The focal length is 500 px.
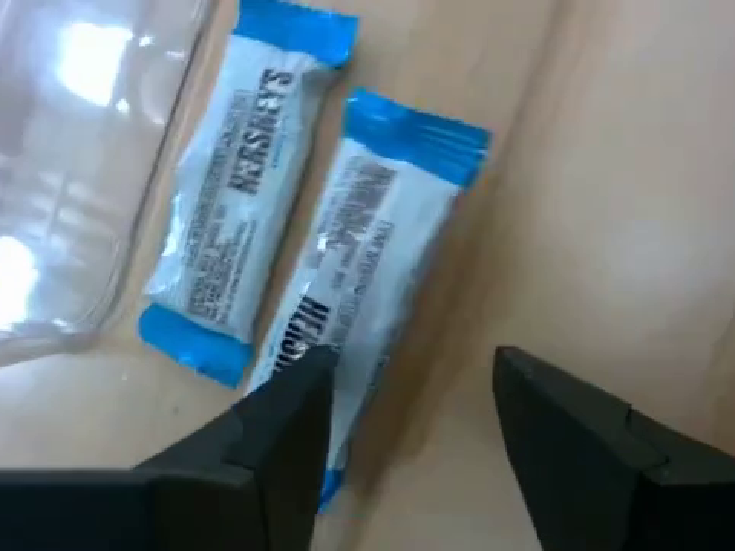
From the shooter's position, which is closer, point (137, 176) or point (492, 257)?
point (492, 257)

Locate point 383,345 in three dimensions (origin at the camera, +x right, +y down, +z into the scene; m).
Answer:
(0.003, 0.015, 0.105)

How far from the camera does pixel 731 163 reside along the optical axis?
101mm

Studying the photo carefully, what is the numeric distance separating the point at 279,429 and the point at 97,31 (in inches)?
5.60

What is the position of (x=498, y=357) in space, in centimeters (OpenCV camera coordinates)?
(2.8, 1.7, 10.4)

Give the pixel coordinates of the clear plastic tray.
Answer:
(14, 184)

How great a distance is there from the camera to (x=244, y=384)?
0.422 feet

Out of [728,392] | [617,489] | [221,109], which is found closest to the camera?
[617,489]

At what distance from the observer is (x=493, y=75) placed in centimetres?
11.5

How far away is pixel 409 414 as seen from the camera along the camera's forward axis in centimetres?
11.8

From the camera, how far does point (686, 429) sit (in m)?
0.101

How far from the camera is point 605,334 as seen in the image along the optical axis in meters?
0.106

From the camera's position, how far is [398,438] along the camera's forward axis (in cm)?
11.8

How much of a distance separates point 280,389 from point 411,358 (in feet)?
0.145

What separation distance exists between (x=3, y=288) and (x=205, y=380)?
0.259ft

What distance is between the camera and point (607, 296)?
0.349 feet

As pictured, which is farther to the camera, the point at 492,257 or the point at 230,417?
the point at 492,257

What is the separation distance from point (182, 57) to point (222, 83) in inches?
1.02
